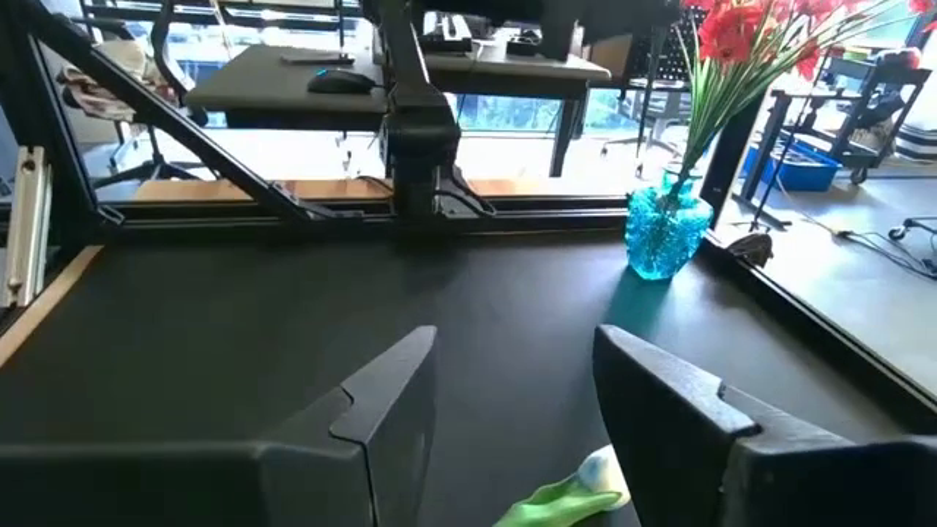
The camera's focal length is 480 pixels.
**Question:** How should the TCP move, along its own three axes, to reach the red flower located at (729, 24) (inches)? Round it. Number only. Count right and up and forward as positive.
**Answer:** (8, 4, 13)

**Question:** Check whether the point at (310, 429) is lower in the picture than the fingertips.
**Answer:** yes

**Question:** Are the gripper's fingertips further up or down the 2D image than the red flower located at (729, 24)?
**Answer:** down

